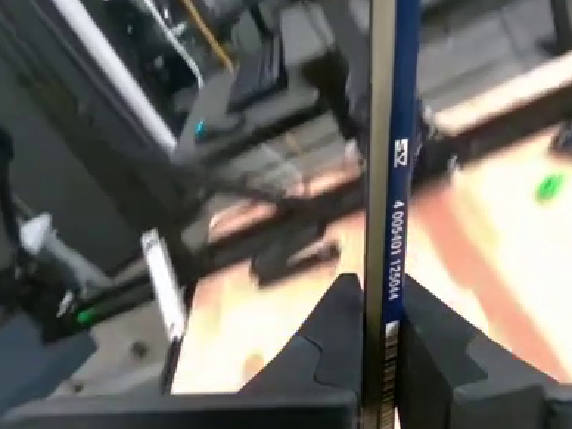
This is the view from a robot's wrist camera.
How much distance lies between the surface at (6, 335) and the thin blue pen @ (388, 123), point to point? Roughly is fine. 76 in
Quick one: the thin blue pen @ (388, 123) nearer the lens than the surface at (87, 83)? yes
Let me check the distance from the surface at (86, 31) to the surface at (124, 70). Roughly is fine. 13 in
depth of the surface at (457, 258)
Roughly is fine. 20 in
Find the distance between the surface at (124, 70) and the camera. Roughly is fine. 138 in
